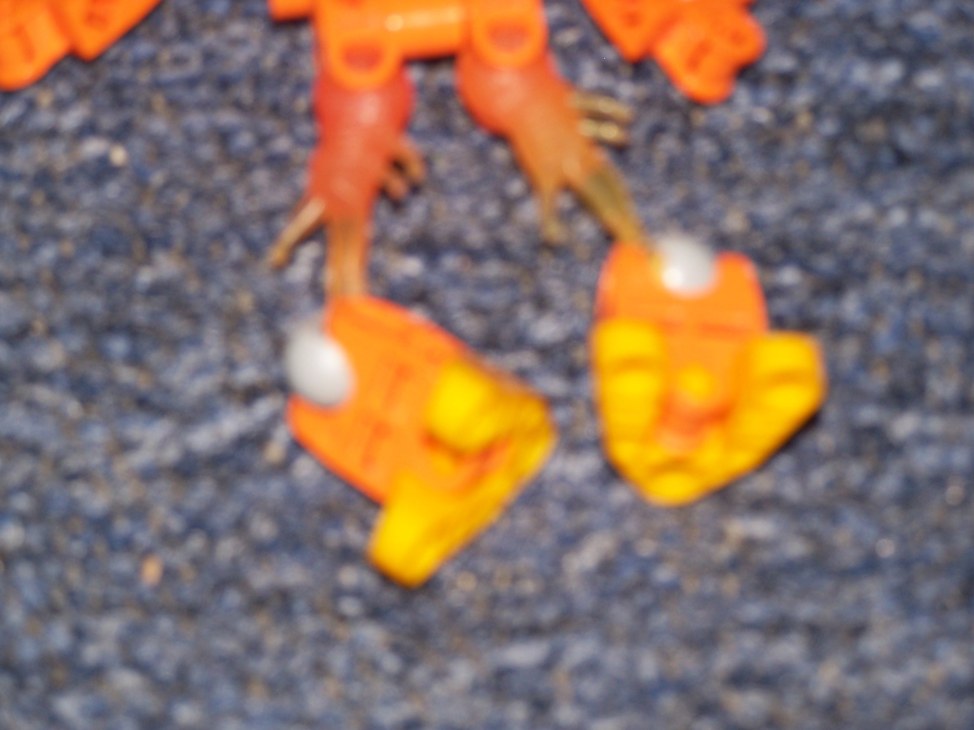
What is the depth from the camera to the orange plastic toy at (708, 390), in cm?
45.0
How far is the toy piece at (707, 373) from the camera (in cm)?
45.0
